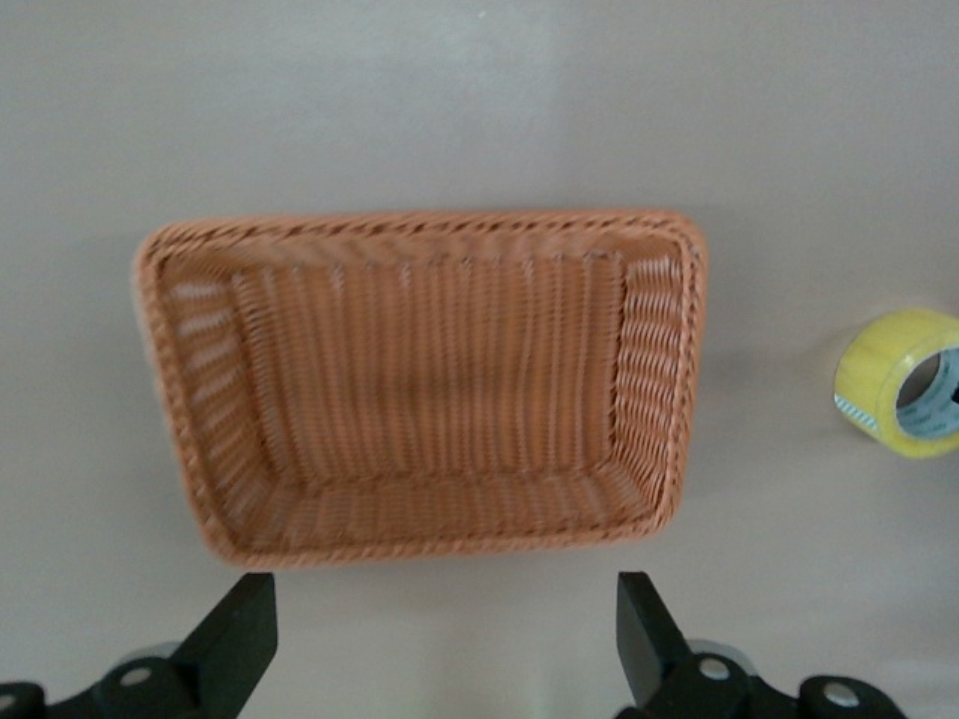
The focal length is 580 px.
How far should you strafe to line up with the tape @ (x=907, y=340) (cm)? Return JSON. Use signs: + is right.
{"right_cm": 32.8}
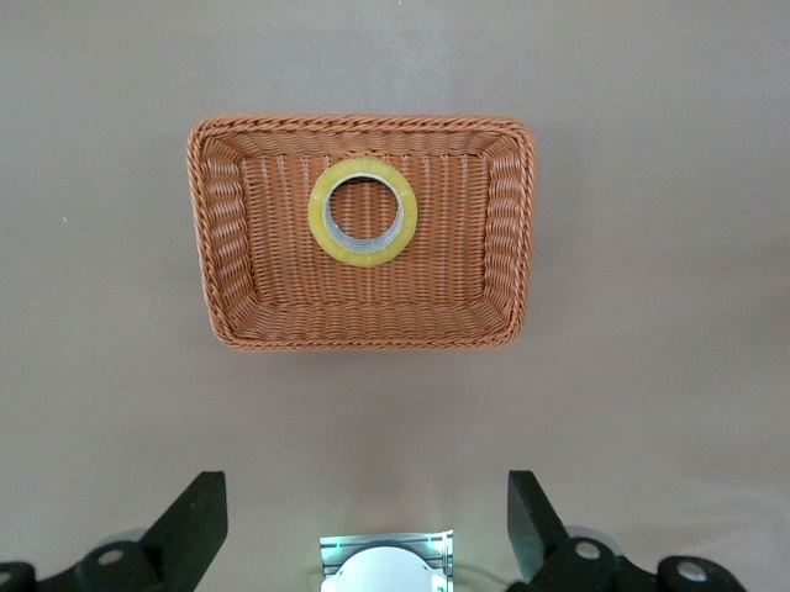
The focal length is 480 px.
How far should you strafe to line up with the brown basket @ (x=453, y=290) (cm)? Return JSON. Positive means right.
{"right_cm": 7.5}
